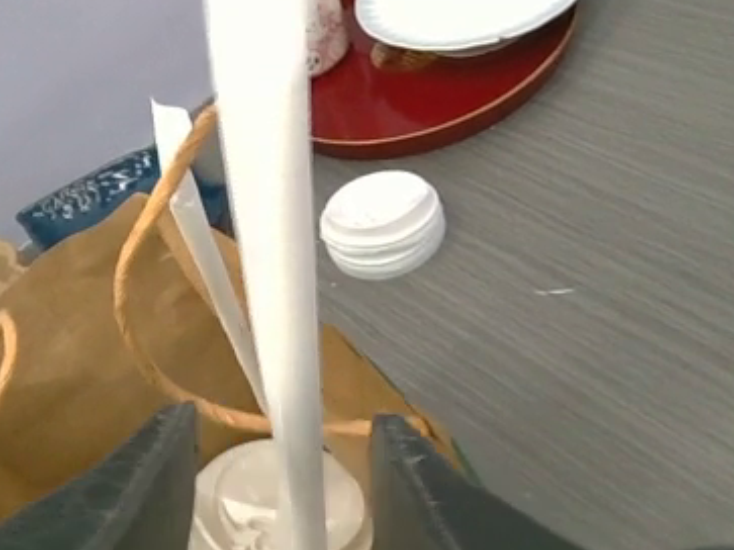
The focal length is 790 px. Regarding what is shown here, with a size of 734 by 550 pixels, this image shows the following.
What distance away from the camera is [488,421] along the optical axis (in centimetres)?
48.9

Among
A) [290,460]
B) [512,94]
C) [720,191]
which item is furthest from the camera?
[512,94]

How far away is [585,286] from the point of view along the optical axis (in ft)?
1.755

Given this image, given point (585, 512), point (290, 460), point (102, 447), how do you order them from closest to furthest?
point (290, 460)
point (102, 447)
point (585, 512)

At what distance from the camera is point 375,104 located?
0.711 m

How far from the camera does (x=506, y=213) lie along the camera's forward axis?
1.948 ft

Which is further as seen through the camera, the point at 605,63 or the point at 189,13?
the point at 189,13

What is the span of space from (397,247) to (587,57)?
0.247 metres

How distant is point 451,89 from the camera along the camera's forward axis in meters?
0.692

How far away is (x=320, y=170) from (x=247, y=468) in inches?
14.50

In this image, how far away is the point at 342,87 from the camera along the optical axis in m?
0.739

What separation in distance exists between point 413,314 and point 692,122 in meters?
0.248

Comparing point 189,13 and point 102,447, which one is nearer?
point 102,447

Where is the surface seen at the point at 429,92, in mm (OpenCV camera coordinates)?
(52, -156, 700)

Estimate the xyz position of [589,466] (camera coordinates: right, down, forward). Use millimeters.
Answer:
(126, 109, 455)

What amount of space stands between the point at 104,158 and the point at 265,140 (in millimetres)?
758

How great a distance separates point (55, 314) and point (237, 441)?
122 mm

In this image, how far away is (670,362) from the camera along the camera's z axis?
484 millimetres

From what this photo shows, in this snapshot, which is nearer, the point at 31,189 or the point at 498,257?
the point at 498,257

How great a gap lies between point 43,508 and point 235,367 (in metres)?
0.242

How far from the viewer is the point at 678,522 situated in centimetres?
42.3

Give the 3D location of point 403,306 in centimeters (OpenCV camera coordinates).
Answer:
(2.5, 2.3, 56.4)

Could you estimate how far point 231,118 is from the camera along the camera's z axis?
11.7 cm
